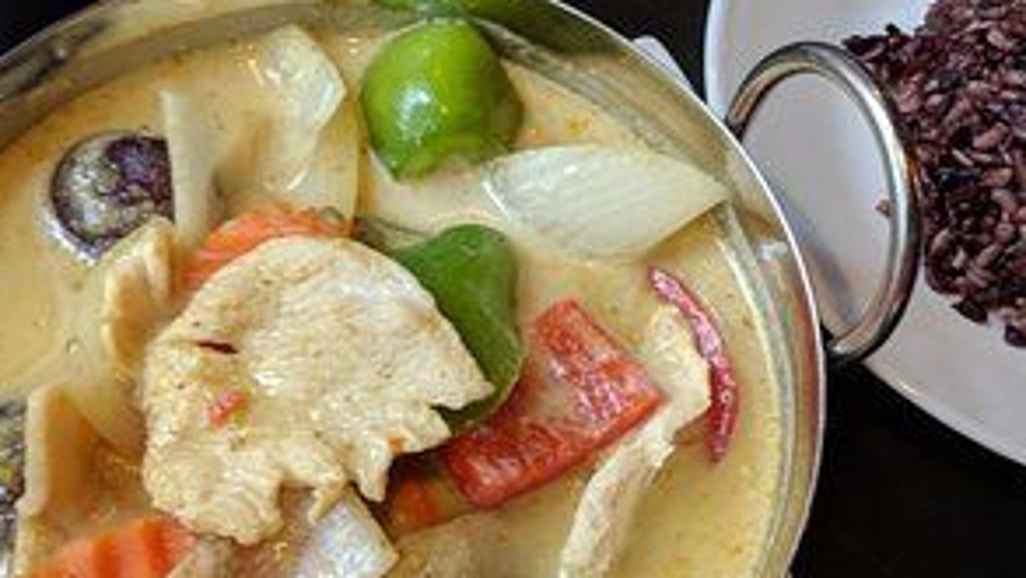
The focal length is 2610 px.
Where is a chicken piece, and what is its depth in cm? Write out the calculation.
Position in the image: (295, 383)
Opposite edges: (145, 467), (435, 306)
Apparent size = √((435 - 145)² + (467 - 306)²) = 332 px
Actual size ≈ 5.4 cm
Distance = focal length · actual size / apparent size = 2610 · 5.4 / 332 = 42.5 cm
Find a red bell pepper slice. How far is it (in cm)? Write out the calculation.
Position in the image: (555, 411)
Opposite edges: (467, 495), (618, 345)
Apparent size = √((618 - 467)² + (495 - 345)²) = 213 px
Actual size ≈ 3.6 cm
Distance = focal length · actual size / apparent size = 2610 · 3.6 / 213 = 44.1 cm
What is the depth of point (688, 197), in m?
0.461
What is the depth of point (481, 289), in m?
0.441
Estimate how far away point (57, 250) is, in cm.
45.4
